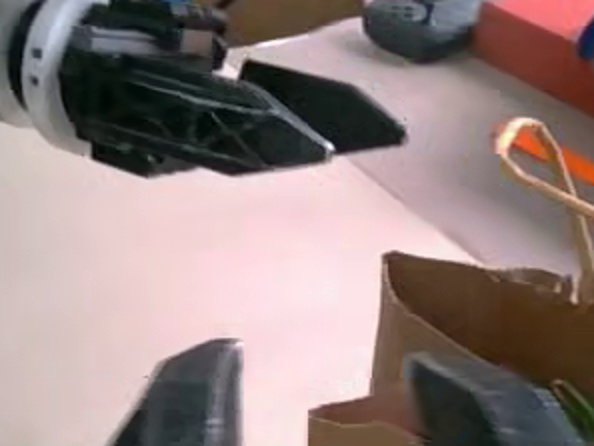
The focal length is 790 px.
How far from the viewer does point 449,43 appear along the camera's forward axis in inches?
28.80

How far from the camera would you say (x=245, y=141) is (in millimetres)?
266

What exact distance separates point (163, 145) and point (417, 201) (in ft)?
0.966

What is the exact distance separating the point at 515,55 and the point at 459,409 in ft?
2.205

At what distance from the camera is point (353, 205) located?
1.767ft

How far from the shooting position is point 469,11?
0.747m

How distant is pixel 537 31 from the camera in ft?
2.251

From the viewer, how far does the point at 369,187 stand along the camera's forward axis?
55.9 centimetres

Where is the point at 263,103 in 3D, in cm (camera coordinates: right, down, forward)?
(-1.1, -3.9, 26.3)

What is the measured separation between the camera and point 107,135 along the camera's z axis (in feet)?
0.935

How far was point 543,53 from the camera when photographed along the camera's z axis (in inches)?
26.87

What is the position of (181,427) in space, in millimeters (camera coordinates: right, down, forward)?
(-11, 19, 73)

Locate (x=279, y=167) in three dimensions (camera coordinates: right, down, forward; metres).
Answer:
(-0.006, -0.018, 0.268)

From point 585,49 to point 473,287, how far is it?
347mm

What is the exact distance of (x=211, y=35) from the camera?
31.0 cm
